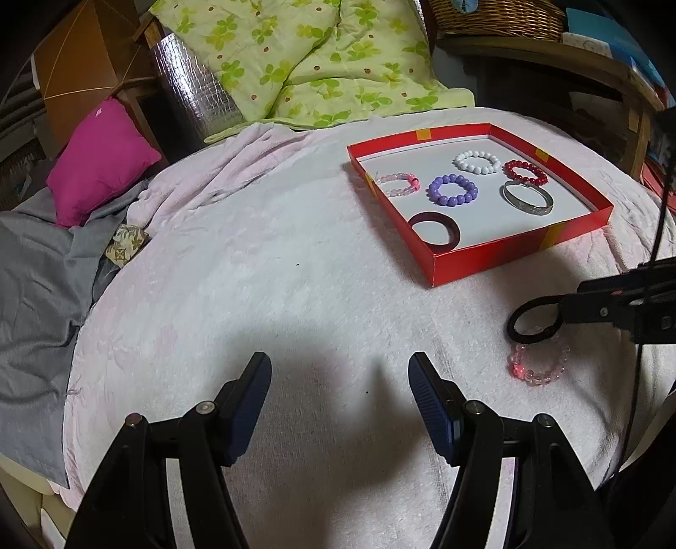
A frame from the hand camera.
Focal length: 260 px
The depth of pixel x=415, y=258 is 21 cm.
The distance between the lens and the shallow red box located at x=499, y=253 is 17 cm.
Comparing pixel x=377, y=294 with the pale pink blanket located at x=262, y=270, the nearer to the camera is pixel x=377, y=294.
